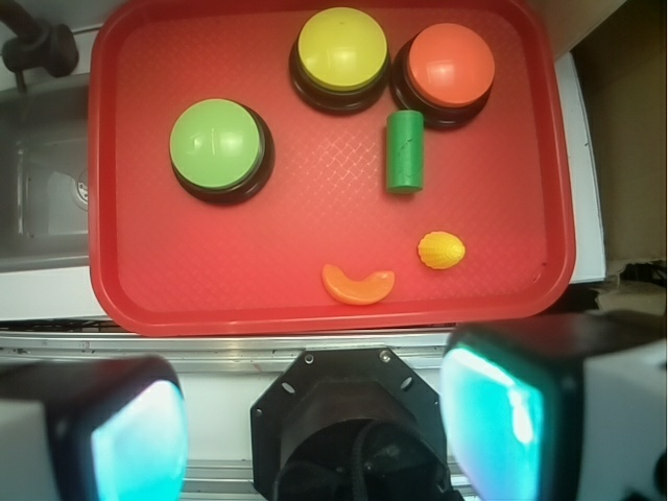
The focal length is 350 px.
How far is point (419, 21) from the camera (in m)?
0.30
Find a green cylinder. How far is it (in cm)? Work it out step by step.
Pixel: (407, 122)
Edge pixels: (387, 151), (423, 151)
Apparent span = 423 − 387 = 36 px
Real span ≈ 2.8 cm
Depth = focal length × real span ÷ apparent span = 350 × 2.8 ÷ 36 = 27.2 cm
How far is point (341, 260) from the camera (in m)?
0.29
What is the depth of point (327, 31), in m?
0.26
